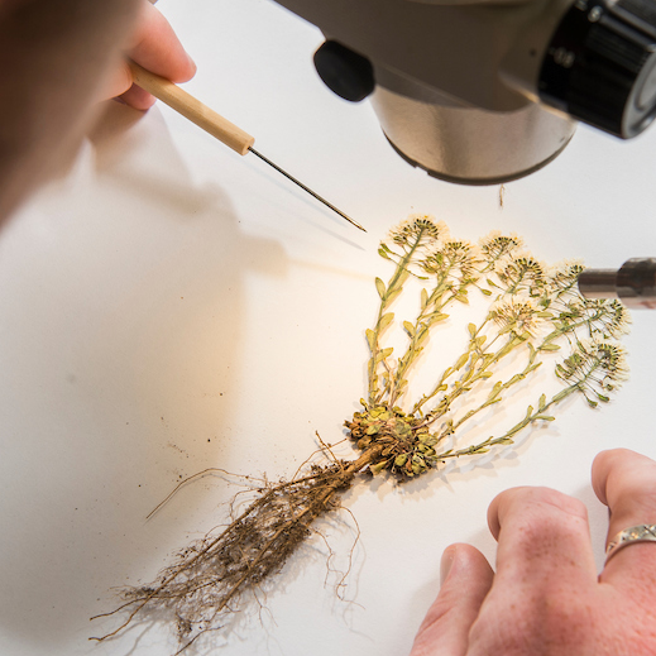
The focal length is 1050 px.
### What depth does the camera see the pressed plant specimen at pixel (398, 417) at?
approximately 0.380 meters

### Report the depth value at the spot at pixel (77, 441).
approximately 0.388 meters

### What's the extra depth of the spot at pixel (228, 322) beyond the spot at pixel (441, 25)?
approximately 0.156 meters

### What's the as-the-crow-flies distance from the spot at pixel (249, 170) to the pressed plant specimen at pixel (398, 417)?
approximately 0.134 meters

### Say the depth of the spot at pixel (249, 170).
approximately 0.441 meters

